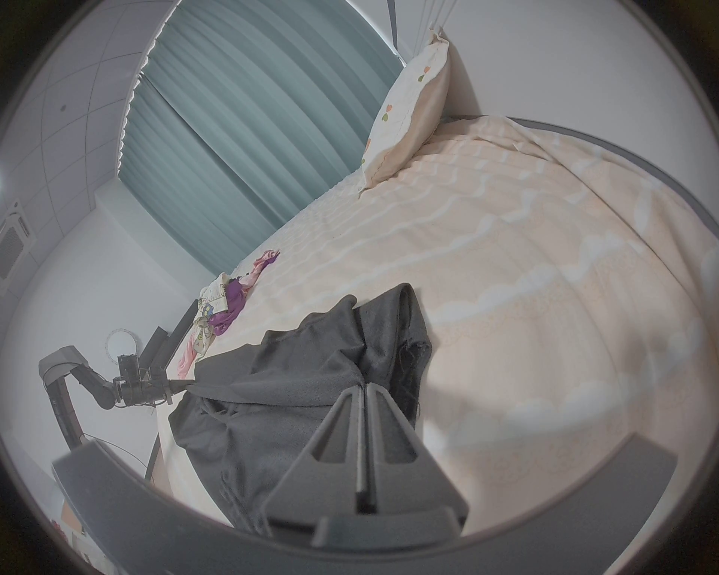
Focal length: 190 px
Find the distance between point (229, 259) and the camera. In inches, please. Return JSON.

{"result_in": 85.6}

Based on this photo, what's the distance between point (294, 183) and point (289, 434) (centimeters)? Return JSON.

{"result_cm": 172.6}

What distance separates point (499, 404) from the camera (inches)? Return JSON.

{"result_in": 2.8}

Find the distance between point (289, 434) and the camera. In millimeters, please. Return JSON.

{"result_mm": 118}

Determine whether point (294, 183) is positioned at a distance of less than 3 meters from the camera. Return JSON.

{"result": true}

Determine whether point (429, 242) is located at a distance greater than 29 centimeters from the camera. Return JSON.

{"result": false}

